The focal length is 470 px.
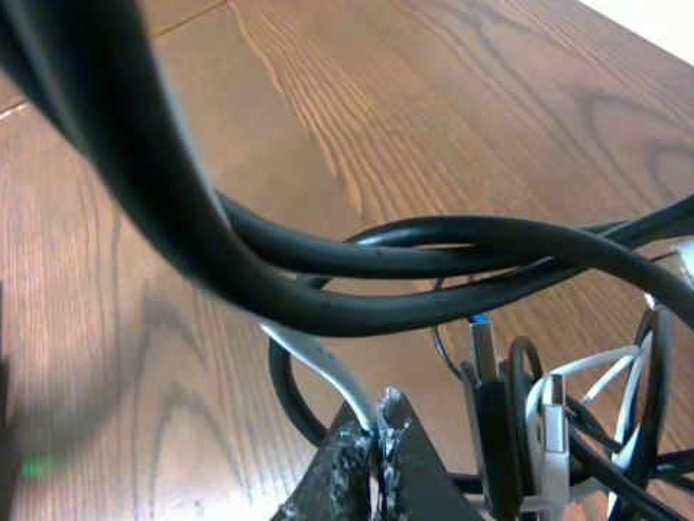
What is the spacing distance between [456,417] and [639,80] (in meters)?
0.370

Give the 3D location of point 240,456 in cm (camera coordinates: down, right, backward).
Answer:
(14.9, -8.0, -35.8)

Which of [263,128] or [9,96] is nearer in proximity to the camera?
[263,128]

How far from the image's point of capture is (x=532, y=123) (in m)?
0.449

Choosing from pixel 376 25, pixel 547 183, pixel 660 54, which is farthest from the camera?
pixel 376 25

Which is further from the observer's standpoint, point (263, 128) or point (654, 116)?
point (263, 128)

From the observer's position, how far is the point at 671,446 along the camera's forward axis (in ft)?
0.942

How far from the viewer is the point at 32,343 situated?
0.473 m

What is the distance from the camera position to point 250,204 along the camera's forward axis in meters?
0.490

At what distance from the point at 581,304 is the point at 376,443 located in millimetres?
320

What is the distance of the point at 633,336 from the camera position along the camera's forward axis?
32.6 centimetres

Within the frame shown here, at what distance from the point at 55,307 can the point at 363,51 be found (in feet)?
1.483

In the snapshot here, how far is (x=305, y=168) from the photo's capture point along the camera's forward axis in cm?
49.7

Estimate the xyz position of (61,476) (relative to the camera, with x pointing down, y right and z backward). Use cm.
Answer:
(17.8, -23.4, -39.0)

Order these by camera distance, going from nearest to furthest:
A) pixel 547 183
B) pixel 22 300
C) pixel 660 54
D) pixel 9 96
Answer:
1. pixel 547 183
2. pixel 660 54
3. pixel 22 300
4. pixel 9 96

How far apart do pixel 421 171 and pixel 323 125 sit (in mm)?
138

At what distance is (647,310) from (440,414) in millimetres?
156

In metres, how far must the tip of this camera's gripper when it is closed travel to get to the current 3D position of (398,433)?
0.026

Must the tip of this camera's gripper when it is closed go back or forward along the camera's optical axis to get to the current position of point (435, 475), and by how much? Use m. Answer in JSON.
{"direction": "back", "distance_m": 0.035}

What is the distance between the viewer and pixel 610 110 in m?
0.433

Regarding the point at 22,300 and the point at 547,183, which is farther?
the point at 22,300

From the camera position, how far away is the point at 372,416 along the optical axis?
0.260 ft

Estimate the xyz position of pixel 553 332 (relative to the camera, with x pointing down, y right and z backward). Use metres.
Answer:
(0.053, 0.153, -0.343)

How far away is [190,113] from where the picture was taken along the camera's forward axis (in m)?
0.602

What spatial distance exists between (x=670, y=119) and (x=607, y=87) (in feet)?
0.220

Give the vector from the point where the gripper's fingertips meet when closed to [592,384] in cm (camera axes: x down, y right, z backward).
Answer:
(5.0, 16.6, -22.1)

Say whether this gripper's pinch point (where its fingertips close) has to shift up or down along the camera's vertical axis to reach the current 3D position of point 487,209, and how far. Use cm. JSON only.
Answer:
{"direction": "up", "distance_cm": 8.0}
